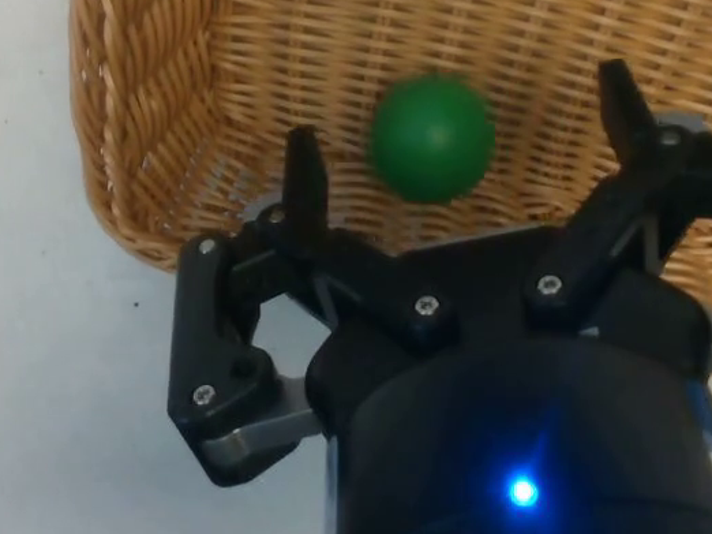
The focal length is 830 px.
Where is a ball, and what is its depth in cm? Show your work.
Pixel: (428, 139)
Opposite edges: (431, 74), (431, 202)
Apparent size = 202 - 74 = 128 px
True size ~ 4.5 cm
Distance from the camera = focal length * true size / apparent size = 830 * 4.5 / 128 = 29.2 cm
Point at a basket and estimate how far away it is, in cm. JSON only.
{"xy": [141, 89], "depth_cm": 26.8}
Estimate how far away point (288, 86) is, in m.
0.304
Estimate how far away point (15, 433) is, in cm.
42.4
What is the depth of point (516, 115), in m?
0.306
